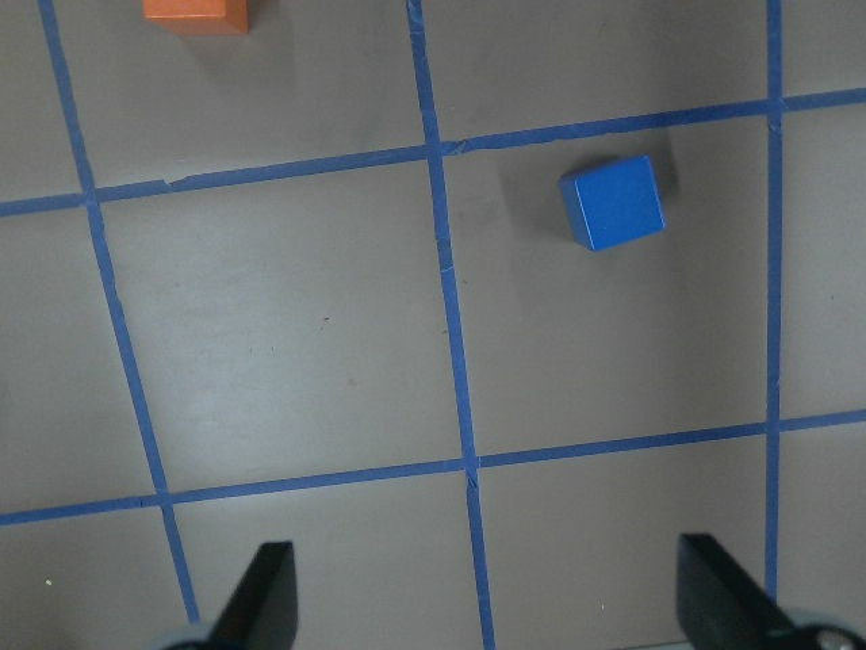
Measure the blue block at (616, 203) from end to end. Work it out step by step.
Physical span ≈ 5.8 cm
Edges: (569, 216), (657, 192)
Span in the image = sqrt((657 - 569)^2 + (216 - 192)^2) = 91 px
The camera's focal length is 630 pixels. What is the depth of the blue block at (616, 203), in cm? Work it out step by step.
Distance = focal length * physical span / span in the image = 630 * 5.8 / 91 = 40.2 cm
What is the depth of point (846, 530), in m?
0.513
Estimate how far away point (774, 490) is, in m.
0.504
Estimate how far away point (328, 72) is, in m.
0.426
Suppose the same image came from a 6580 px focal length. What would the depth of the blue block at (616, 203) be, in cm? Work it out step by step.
Distance = focal length * physical span / span in the image = 6580 * 5.8 / 91 = 419.4 cm
